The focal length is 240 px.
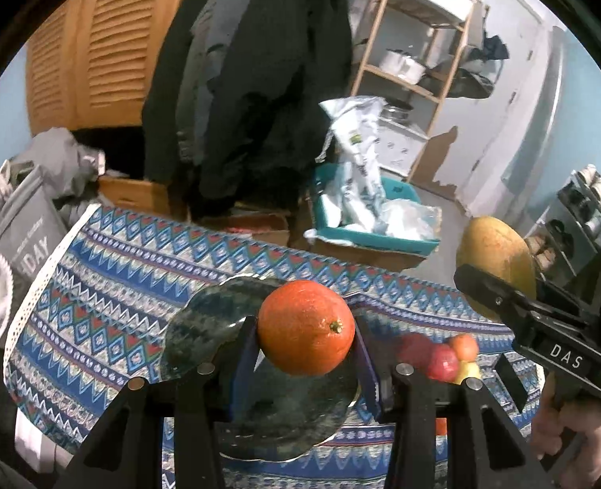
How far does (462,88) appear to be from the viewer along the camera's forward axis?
580mm

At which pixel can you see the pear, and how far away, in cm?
(497,269), 11.2 cm

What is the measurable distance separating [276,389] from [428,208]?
52.9 centimetres

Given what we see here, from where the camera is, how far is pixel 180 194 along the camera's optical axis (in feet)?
2.53

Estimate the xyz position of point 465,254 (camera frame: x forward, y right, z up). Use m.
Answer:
(0.135, 0.110, -0.005)

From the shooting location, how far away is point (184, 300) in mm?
330

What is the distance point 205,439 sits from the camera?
44 millimetres

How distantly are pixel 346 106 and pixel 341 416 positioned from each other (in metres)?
0.54

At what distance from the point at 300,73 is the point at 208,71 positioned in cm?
19.7

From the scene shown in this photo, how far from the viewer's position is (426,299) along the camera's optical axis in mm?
420

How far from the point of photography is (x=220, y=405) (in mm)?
60

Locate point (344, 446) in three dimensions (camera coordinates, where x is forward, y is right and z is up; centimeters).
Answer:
(22.2, 5.4, -24.9)

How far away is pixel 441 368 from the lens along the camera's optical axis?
28.3cm

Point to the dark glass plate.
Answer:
[202,332]

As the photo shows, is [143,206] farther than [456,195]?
No

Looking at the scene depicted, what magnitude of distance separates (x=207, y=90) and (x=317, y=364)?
526mm

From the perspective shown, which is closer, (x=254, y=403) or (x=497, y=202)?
(x=254, y=403)

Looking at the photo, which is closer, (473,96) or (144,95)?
(144,95)

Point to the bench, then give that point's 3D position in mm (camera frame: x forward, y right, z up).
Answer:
[106, 269], at (311, -326, -36)

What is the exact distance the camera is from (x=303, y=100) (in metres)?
0.49
